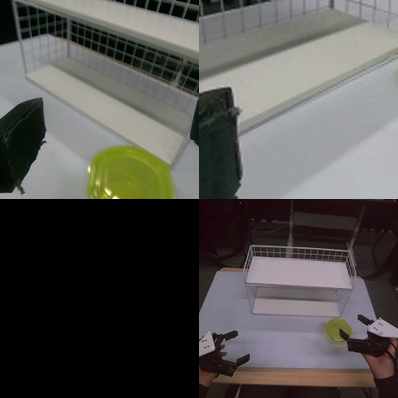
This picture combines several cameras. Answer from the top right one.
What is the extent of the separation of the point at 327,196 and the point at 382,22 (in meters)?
0.368

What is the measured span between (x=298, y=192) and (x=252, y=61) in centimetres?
19.4

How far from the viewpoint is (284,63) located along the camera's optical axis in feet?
1.450

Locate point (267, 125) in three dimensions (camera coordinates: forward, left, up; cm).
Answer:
(36.5, 2.5, -2.2)

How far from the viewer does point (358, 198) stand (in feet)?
0.934

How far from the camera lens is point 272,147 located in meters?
0.340

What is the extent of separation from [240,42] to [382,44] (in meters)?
0.169

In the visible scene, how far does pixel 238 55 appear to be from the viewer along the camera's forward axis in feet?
1.506

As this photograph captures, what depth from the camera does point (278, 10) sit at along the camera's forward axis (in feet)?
1.985

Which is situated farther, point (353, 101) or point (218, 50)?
point (218, 50)

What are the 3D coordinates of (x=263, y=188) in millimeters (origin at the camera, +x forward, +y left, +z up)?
(297, 23, -64)

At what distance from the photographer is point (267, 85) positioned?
40.1cm

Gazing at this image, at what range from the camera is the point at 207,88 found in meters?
0.398

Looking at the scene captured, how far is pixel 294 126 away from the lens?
363 mm

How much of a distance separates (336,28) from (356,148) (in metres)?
0.241

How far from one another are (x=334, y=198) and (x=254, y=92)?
145 mm

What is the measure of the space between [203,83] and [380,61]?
19.5 cm

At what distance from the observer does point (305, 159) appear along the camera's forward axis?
1.064 ft

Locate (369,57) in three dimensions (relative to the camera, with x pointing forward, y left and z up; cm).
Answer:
(45.4, -8.2, 4.9)

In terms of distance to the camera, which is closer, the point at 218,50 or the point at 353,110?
the point at 353,110
